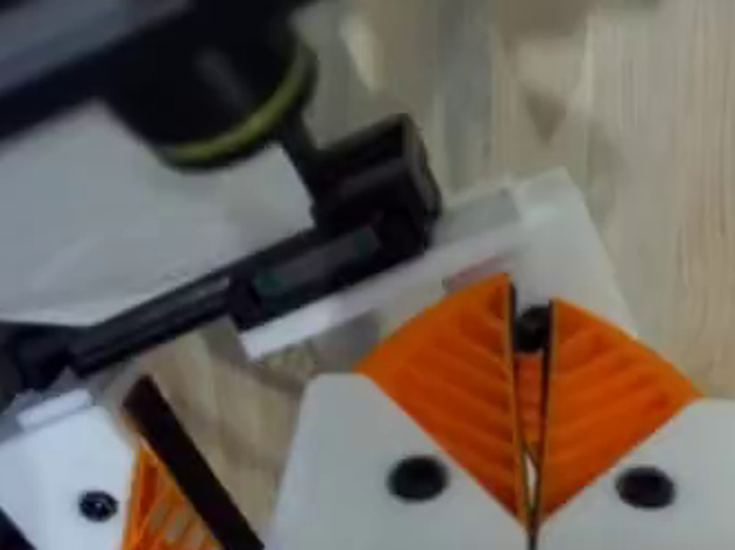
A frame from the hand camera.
Operator: How much more depth does the white block at column 454, row 249 have than the point at column 496, row 515? Use a full sentence.
Robot: The additional distance from the camera to the white block at column 454, row 249, beyond the point at column 496, row 515, is 5.1 cm.
Operator: i need the depth for the point at column 716, row 451
Use a full sentence.
Robot: The point at column 716, row 451 has a depth from the camera of 14.1 cm.
Operator: i need the depth for the point at column 400, row 400
Use a full sentence.
Robot: The point at column 400, row 400 is at a depth of 16.4 cm.
Operator: Where along the depth axis is the point at column 349, row 449, counting from the camera? Use a full sentence.
Robot: In this image, the depth of the point at column 349, row 449 is roughly 14.7 cm.
Operator: distance camera the point at column 12, row 422
Use a full sentence.
Robot: The point at column 12, row 422 sits 23.0 cm from the camera.
Operator: Checking: how far is the point at column 542, row 322 from my camera right now? Use a full sentence.
Robot: Relative to the camera, the point at column 542, row 322 sits at a depth of 19.6 cm.
Operator: How far is the point at column 256, row 105 from where the picture was taken? Use a full sentence.
Robot: From the viewpoint of this photo, the point at column 256, row 105 is 7.6 cm away.
